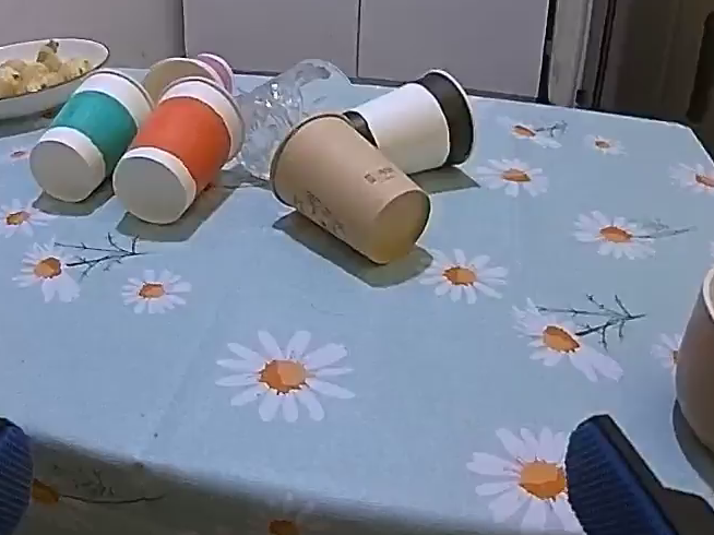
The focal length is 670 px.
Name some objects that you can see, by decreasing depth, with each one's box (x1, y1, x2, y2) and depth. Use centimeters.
- white paper cup: [346, 71, 474, 174], 46.7 cm
- teal paper cup: [31, 70, 152, 202], 46.5 cm
- orange paper cup: [114, 79, 242, 225], 44.1 cm
- brown paper cup: [271, 114, 429, 264], 40.1 cm

